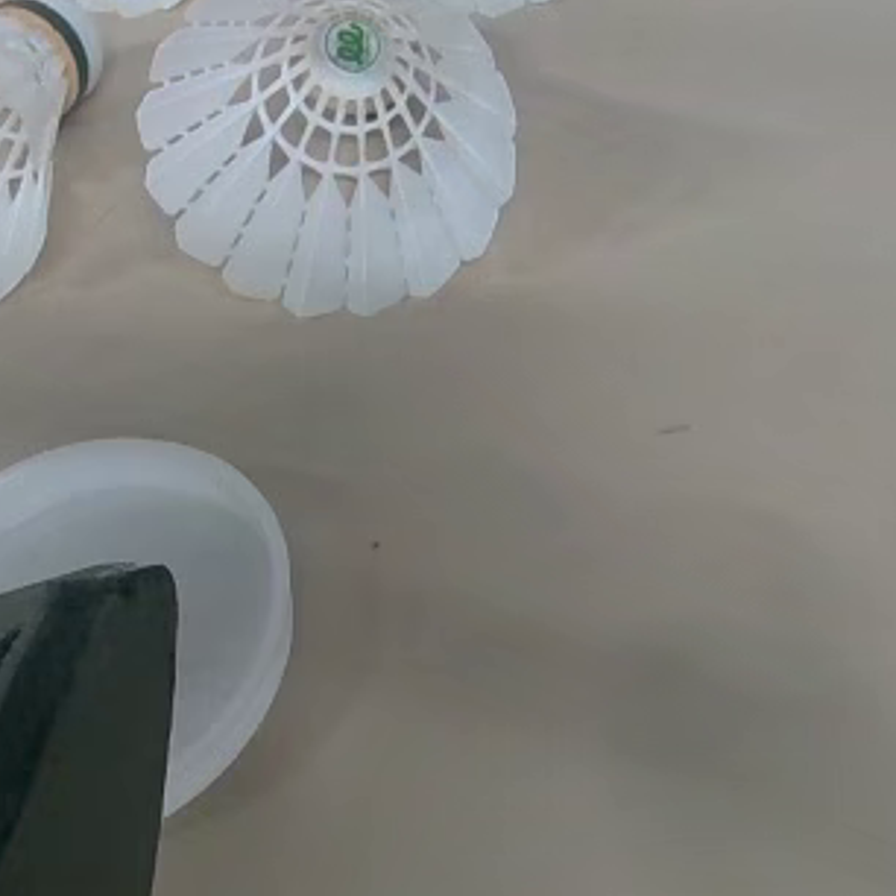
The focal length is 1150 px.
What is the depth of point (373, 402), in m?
0.176
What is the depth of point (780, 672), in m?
0.128
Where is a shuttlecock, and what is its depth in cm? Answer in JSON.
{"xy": [332, 115], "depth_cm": 19.9}
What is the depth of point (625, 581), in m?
0.146
